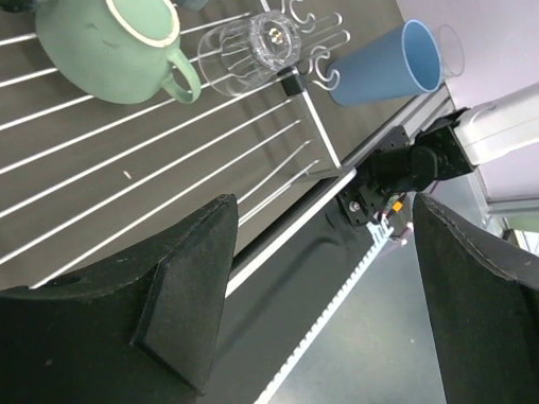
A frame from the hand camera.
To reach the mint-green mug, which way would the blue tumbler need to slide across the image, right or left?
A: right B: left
B
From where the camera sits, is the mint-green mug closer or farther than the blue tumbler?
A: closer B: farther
A
